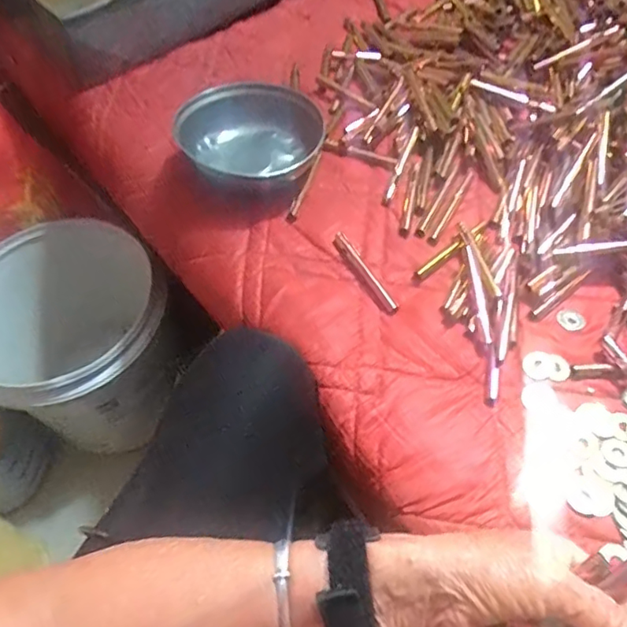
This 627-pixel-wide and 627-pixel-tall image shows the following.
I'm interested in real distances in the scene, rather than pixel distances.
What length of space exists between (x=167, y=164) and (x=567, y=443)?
18.45 inches

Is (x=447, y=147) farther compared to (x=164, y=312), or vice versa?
(x=164, y=312)

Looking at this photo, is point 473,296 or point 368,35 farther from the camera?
point 368,35

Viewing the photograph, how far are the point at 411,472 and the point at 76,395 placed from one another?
0.468 meters

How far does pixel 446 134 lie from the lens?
1.787 ft

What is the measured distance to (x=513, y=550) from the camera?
0.915 feet

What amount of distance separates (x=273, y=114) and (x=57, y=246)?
0.404m

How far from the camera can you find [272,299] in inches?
18.38

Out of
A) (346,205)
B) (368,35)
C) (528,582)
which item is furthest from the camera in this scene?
(368,35)

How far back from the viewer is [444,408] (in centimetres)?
40.7

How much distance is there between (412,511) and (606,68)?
1.557ft

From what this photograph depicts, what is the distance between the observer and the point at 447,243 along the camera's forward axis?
0.493 m

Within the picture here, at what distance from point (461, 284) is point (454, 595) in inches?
9.98

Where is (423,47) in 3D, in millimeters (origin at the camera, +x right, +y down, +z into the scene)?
(129, -312, 647)

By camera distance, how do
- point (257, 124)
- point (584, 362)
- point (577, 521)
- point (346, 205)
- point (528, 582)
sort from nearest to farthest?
point (528, 582), point (577, 521), point (584, 362), point (346, 205), point (257, 124)

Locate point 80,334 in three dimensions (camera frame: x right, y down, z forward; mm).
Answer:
(-394, 35, 933)

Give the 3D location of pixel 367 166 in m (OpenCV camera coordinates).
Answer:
(0.054, -0.146, 0.549)

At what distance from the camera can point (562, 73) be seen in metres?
0.572

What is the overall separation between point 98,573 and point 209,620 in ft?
0.219

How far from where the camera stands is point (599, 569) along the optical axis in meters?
0.286

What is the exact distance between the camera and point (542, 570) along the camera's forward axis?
0.889 ft

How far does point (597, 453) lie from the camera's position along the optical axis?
38.3 cm
